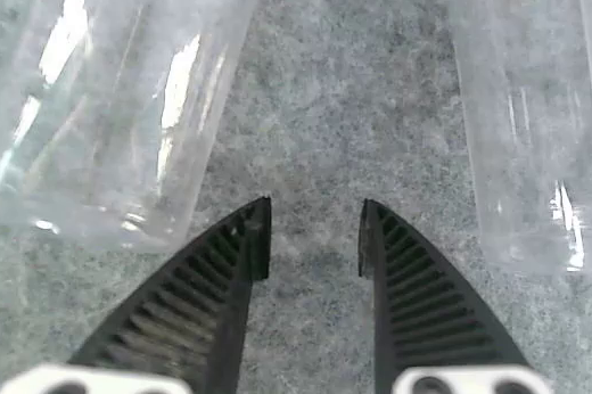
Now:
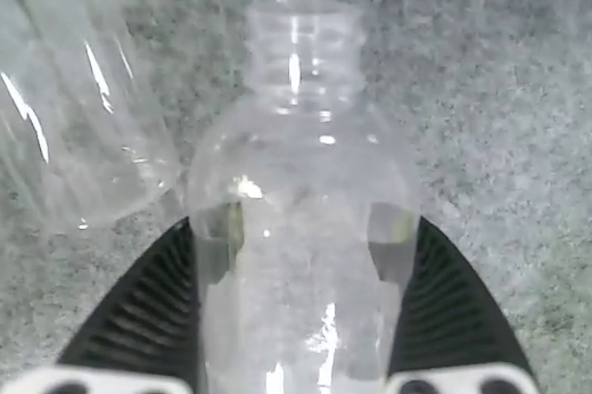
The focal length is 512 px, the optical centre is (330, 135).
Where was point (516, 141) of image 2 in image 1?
out of view
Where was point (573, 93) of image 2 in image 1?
out of view
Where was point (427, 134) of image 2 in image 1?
out of view
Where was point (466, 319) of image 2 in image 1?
on the gripper
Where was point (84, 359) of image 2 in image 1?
on the gripper
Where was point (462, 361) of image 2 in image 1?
on the gripper
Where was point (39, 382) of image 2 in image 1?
on the gripper
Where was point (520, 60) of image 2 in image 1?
out of view
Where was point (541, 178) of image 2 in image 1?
out of view
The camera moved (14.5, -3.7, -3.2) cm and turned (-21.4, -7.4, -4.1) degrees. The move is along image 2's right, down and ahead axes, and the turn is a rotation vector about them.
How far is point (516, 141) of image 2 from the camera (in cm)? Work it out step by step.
Match in image 1: out of view, so can't triangulate
Estimated depth: about 18.0 cm
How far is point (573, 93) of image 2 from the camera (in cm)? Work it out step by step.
Match in image 1: out of view, so can't triangulate
Estimated depth: about 17.5 cm
